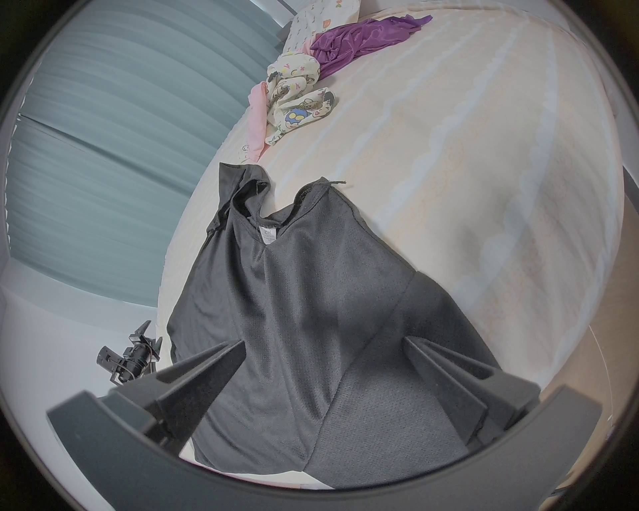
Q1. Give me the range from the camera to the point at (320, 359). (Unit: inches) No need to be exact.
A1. 4

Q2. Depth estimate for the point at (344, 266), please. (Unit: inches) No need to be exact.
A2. 5

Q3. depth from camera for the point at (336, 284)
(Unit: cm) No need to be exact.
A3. 12

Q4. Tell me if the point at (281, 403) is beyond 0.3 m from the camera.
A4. Nope

